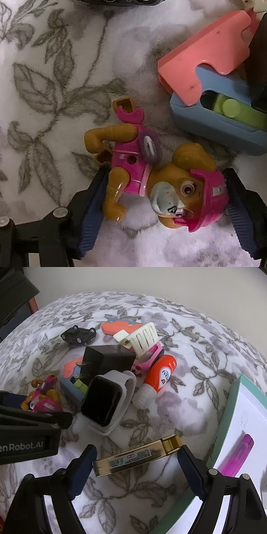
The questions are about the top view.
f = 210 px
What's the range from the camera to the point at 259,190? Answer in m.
The depth is 0.113 metres.

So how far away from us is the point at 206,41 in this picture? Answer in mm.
The depth is 102 millimetres.

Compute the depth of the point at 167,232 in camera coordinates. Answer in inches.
4.7 inches or so.

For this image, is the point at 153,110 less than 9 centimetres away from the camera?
Nope

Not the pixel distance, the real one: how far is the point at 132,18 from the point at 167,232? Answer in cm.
~14.5 centimetres

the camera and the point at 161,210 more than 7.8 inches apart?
Nope

